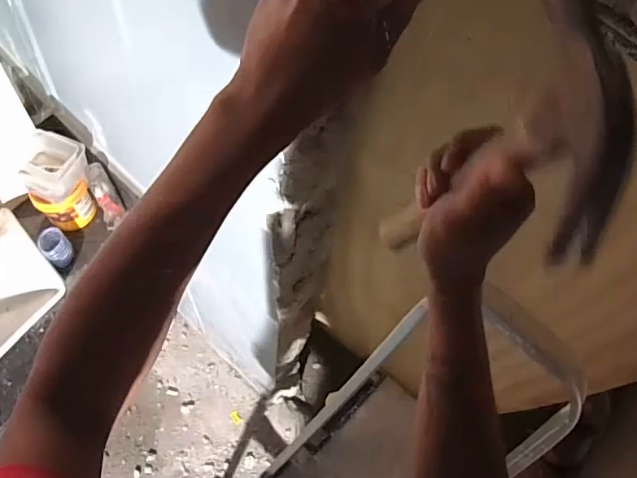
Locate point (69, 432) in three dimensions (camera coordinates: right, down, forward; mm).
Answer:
(-153, 118, 266)

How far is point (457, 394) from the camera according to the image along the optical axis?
0.371 meters

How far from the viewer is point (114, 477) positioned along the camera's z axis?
1.685 meters

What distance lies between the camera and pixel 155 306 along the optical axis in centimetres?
29.2

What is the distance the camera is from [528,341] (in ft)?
1.779

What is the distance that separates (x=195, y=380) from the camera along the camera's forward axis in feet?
6.441

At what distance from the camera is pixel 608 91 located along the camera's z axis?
0.176 m

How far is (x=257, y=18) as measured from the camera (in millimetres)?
289

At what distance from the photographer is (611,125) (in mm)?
178

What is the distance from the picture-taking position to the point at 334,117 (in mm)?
598
